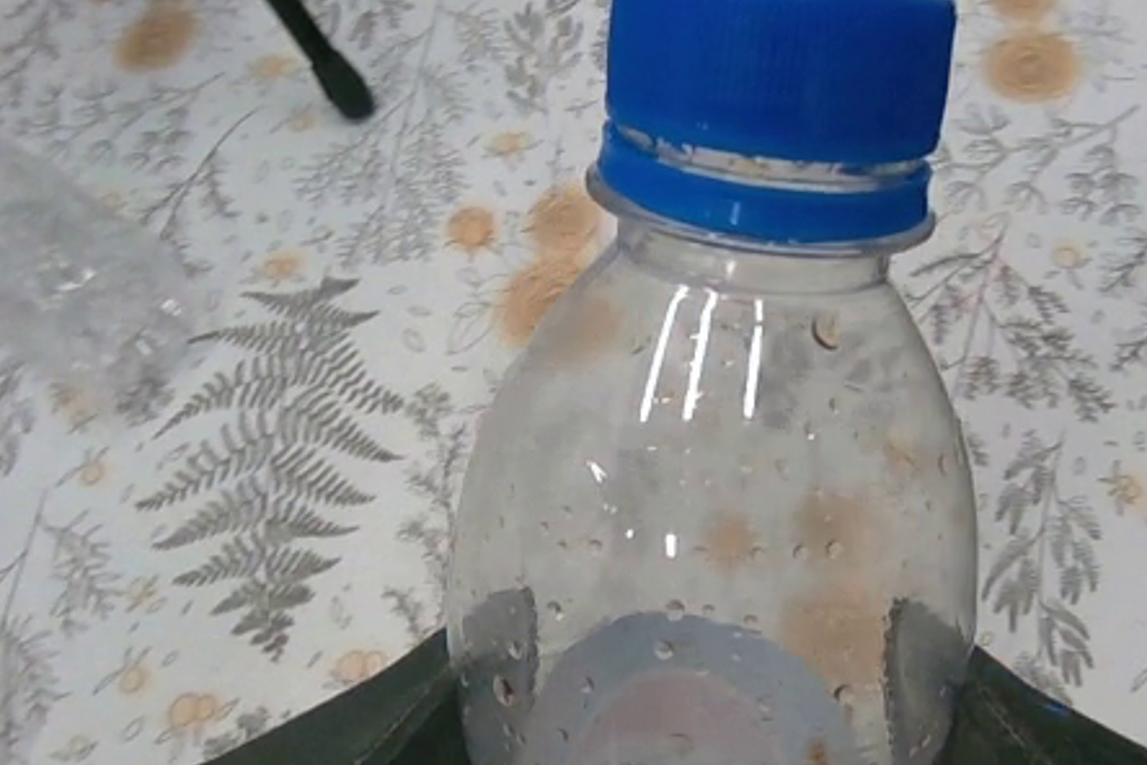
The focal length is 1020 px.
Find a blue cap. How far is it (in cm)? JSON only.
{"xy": [745, 52], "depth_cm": 7.7}
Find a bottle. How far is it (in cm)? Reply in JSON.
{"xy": [716, 582], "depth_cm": 9.2}
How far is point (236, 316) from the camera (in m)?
0.407
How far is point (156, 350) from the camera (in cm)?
40.4
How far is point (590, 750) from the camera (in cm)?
9.8
